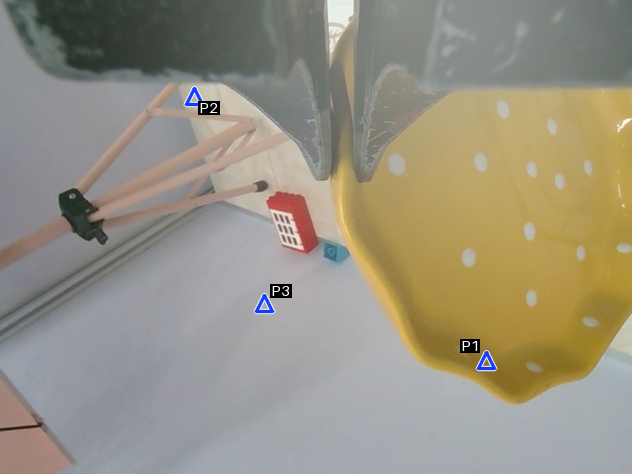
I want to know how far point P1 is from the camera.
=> 17 cm.
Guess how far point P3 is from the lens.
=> Roughly 69 cm.
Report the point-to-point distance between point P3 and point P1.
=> ~54 cm
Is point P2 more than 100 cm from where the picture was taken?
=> no
